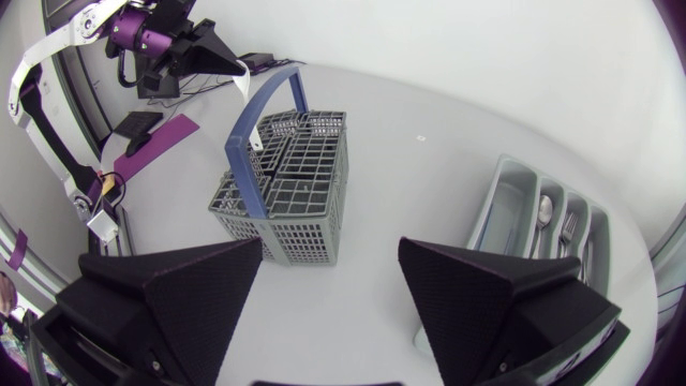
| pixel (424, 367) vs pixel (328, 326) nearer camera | Pixel (424, 367) |
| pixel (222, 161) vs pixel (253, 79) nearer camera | Pixel (222, 161) |
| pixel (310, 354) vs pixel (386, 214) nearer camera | Pixel (310, 354) |
